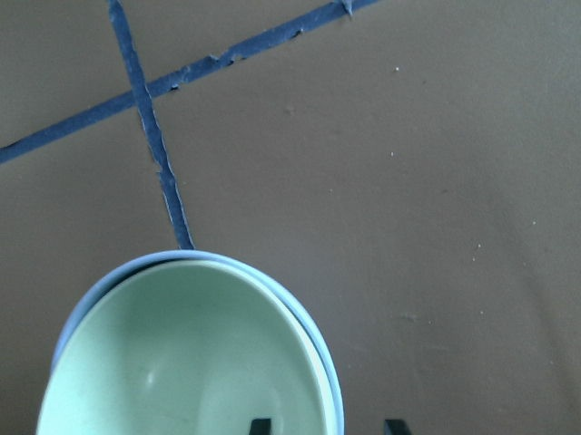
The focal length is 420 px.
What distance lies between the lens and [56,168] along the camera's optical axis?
10.28 inches

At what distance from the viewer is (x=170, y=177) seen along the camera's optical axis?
24.5 centimetres

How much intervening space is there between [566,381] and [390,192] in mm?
124

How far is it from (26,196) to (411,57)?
9.65 inches

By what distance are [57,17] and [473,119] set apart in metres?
0.253

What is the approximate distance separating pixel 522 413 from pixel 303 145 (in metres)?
0.174

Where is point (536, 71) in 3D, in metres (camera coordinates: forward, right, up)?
(0.204, 0.120, 0.071)

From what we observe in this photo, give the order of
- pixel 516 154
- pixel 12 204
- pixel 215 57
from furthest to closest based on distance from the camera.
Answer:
pixel 12 204
pixel 215 57
pixel 516 154

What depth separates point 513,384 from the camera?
20.6 centimetres

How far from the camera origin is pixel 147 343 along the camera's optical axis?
0.692 ft

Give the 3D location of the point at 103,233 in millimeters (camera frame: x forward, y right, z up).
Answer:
(255, -114, -10)

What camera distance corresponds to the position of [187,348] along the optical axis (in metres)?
0.214

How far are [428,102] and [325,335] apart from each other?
133 millimetres

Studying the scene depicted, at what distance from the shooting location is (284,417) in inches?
8.19

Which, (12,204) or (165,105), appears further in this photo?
(12,204)

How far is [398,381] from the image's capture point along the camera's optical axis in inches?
8.55

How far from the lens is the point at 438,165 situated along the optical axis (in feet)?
0.701

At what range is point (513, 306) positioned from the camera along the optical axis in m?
0.206

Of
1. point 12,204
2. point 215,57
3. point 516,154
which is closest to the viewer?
point 516,154

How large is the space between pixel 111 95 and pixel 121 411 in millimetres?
178

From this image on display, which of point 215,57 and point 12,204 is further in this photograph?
point 12,204

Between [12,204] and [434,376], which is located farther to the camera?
[12,204]

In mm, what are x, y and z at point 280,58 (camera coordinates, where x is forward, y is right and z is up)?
(231, -6, 87)
